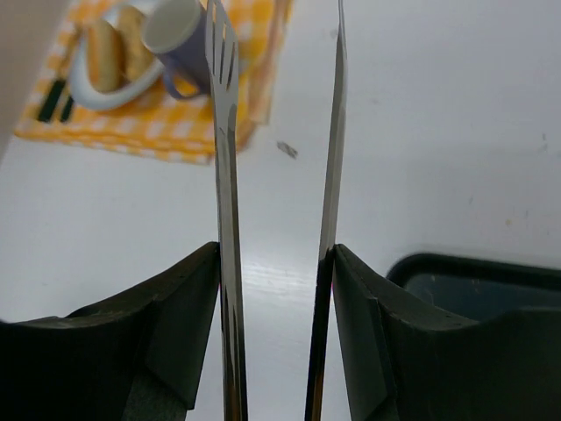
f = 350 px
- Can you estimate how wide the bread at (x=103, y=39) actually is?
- Approximately 5cm.
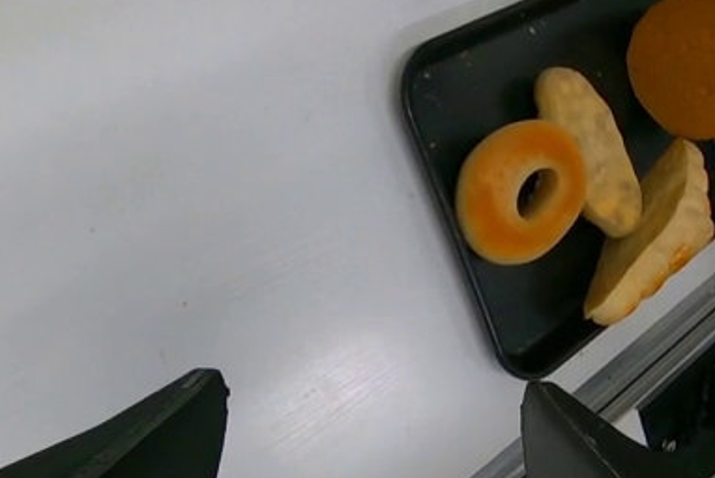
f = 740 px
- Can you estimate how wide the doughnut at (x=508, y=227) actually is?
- Approximately 9cm.
